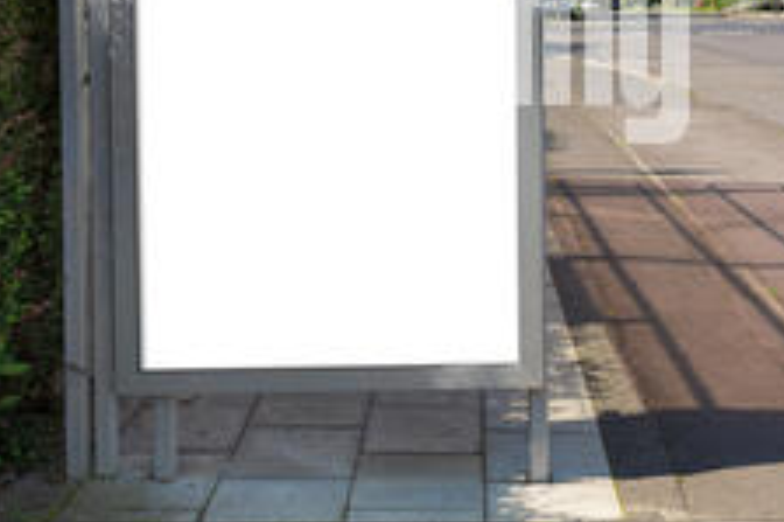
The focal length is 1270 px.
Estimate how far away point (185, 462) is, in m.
4.332
